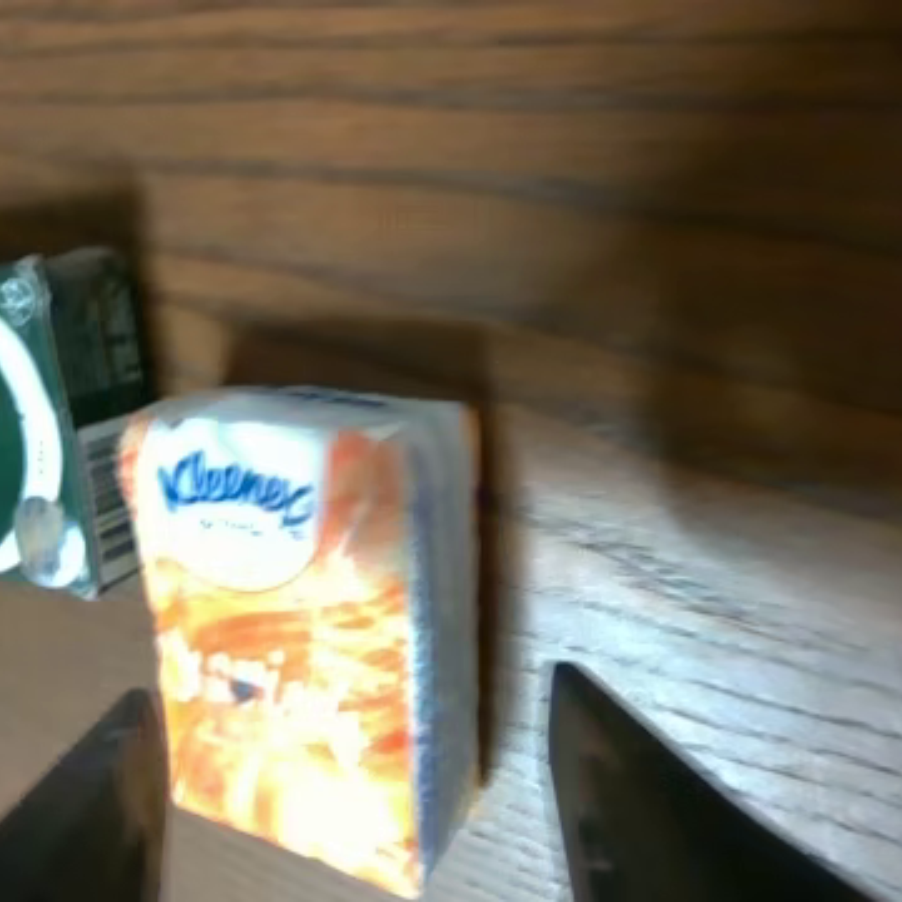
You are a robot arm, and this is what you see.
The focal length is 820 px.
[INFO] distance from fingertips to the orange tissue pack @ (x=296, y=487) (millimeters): 35
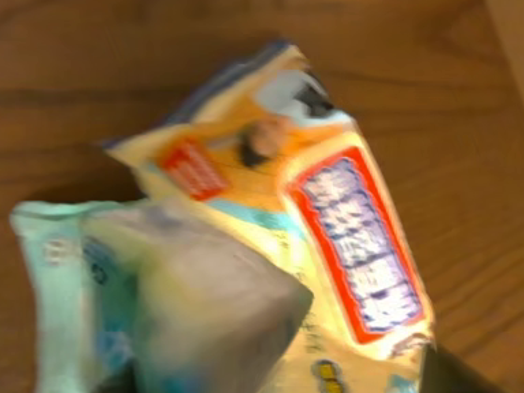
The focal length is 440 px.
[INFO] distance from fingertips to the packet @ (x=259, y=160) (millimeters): 114
